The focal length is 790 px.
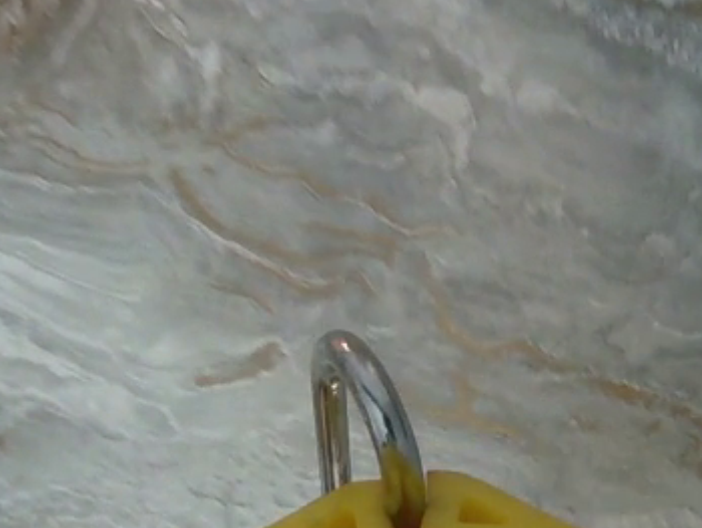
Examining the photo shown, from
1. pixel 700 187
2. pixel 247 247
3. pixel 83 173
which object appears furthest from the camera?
pixel 83 173

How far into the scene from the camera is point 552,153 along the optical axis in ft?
0.49

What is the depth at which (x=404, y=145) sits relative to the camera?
0.537ft

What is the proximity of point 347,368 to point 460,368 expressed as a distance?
0.07 m

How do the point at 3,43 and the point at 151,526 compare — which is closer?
the point at 151,526

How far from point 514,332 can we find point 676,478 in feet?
0.13

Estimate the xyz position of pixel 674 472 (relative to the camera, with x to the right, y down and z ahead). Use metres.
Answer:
(0.058, 0.038, 0.139)

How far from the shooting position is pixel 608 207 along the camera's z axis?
145 mm

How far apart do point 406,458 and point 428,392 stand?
7.5cm

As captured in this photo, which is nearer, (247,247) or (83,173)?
(247,247)

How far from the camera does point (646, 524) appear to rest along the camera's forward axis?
0.14m

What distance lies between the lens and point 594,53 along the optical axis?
0.15m

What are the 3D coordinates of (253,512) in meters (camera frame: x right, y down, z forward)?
(-0.021, 0.055, 0.178)

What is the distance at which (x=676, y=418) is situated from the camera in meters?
0.14

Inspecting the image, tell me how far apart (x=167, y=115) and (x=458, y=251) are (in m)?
0.08

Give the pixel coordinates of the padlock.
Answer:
(366, 406)

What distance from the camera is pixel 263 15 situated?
180mm

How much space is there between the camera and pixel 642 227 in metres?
0.14
